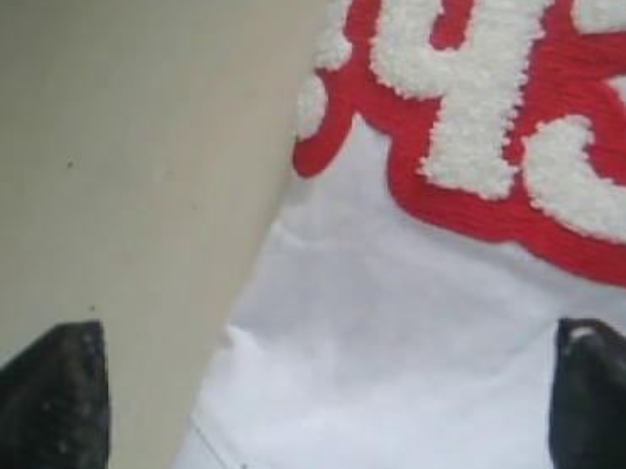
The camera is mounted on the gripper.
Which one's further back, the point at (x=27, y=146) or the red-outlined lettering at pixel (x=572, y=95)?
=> point at (x=27, y=146)
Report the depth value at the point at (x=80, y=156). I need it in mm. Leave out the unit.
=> 307
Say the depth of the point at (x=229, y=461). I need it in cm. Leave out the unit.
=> 27.5
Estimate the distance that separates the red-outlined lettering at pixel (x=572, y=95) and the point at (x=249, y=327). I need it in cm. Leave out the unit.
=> 12.4
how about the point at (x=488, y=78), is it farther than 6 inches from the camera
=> yes
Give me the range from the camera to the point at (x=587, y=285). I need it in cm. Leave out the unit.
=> 22.4
